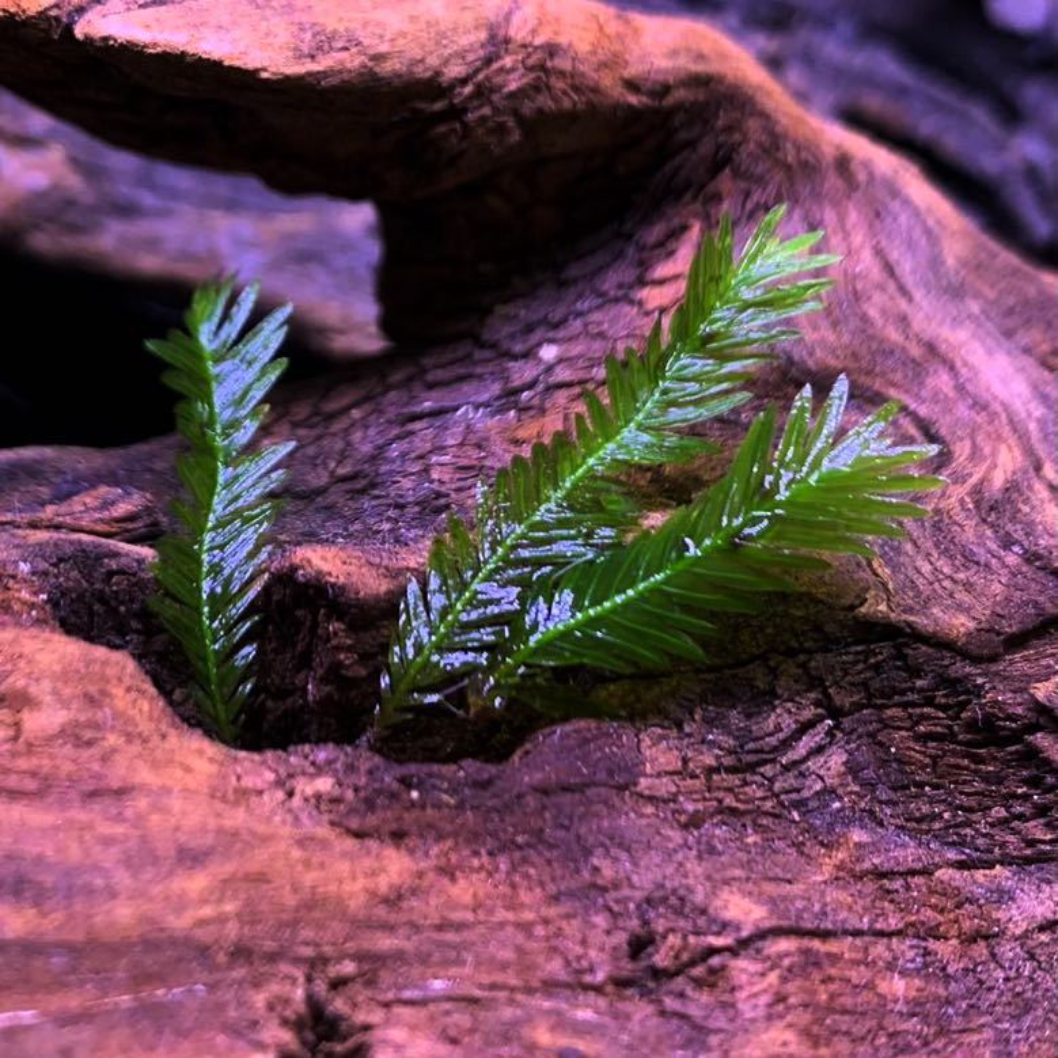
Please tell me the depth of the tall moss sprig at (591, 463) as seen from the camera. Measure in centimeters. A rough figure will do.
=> approx. 7 cm
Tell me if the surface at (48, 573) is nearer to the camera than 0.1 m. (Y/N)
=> Y
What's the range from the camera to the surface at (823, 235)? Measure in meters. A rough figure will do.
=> approx. 0.08 m
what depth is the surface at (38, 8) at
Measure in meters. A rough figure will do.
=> approx. 0.07 m
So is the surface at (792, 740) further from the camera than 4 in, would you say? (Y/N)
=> N
